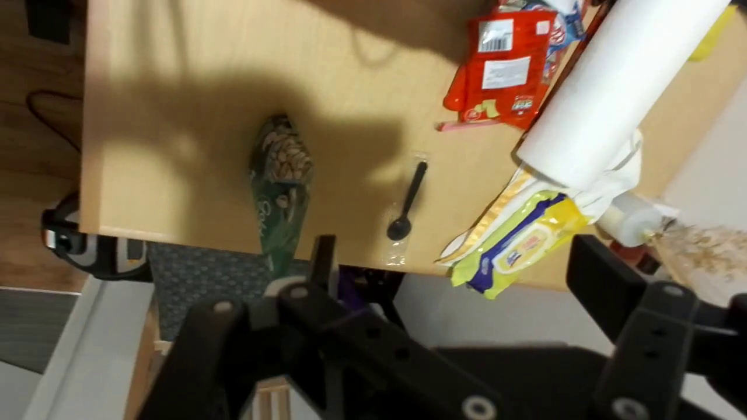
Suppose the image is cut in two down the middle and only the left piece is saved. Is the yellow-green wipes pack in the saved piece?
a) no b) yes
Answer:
a) no
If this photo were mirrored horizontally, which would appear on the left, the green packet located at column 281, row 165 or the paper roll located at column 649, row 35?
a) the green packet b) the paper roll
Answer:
b) the paper roll
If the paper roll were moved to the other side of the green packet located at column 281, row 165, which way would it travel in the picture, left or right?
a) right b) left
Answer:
b) left
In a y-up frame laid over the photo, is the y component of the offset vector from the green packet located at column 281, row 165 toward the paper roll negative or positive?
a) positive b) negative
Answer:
a) positive
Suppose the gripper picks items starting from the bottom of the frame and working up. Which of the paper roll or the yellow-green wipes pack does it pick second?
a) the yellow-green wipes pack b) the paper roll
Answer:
b) the paper roll
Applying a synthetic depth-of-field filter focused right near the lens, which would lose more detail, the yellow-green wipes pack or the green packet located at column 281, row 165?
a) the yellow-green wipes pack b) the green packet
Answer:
a) the yellow-green wipes pack
